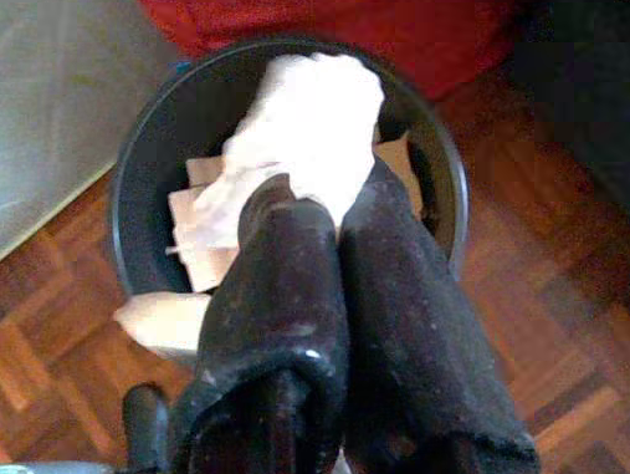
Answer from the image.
I need the actual distance from the surface at (0,181) to the black waste bin at (142,174), not the on-screen one. I need it in cm. A rough figure will do. Say it as you would aloud.
Answer:
twenty-six centimetres
I need the actual distance from the surface at (47,411) to the surface at (143,133), not the on-screen one. I need it in cm. A rough figure will do. Say it as you would aloud.
Answer:
forty-eight centimetres
I need the actual distance from the surface at (557,417) to the surface at (435,163), not the on-screen one. I need it in cm. A rough figure will do. Say it as you would aloud.
Answer:
forty-two centimetres
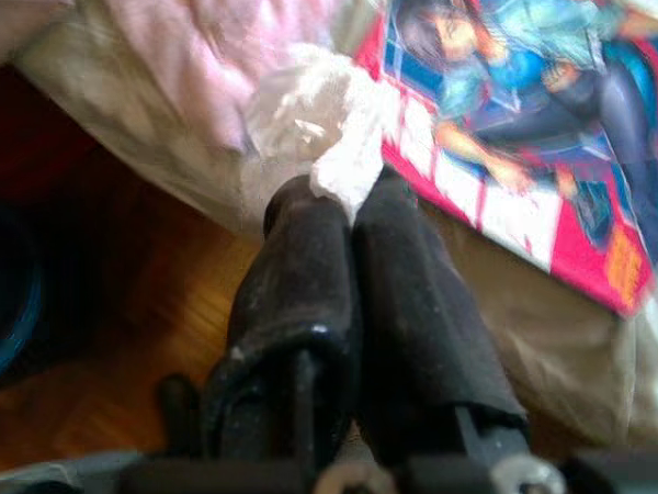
I need the actual distance from the pink-bordered comic magazine at (528,131) to the surface at (624,328), not the on-screen one. I need it in cm. A rough figure will do. Say it as you would aloud.
Answer:
twelve centimetres
I need the actual distance from the surface at (454,169) to the surface at (100,203), not the on-screen one. I need it in cm. A rough figure will do. Say it as you would aloud.
Answer:
eighty-two centimetres
I need the actual distance from the surface at (50,78) to the surface at (327,193), not the on-screen one. I need it in cm. A rough figure will do. Say it as you would aloud.
Answer:
thirty-four centimetres
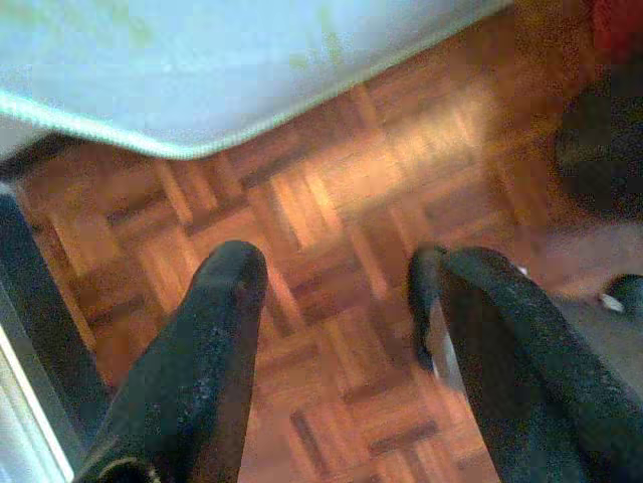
I need the actual distance from the parquet floor at (332,201) to the surface at (24,79), not the on-screen one. I need it in cm. A rough figure will do. Say it as you would aloud.
Answer:
forty centimetres
I need the actual distance from the surface at (19,409) to the surface at (275,297), not the on-screen one. I need it in cm. A rough figure will do. Say it as you would aloud.
Answer:
fifty-two centimetres
I need the actual distance from the surface at (304,298) to the surface at (401,338), not the on-screen one. I need it in cm. A rough figure will do. Say it as you would aloud.
Answer:
seventeen centimetres
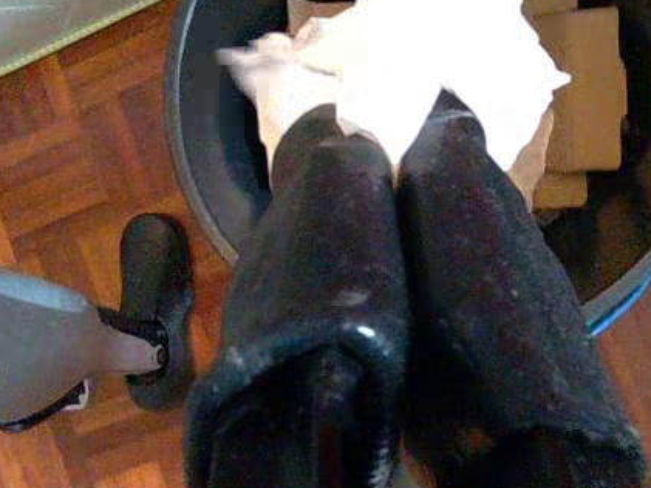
I need the actual distance from the surface at (402,104) to the surface at (181,320), not the on-screen one. I need it in cm. A rough figure will do. Say it as you would aloud.
Answer:
fifty-nine centimetres
I need the actual distance from the surface at (385,159) to the surface at (436,203), not the on-screen one. I need it in cm. A rough figure will do. Say it as you would aloud.
Answer:
one centimetre
I need the actual distance from the surface at (3,212) to the surface at (158,199), not the on-screen one. I need it in cm. A rough figure will do. Say it as you would aloud.
Answer:
eighteen centimetres
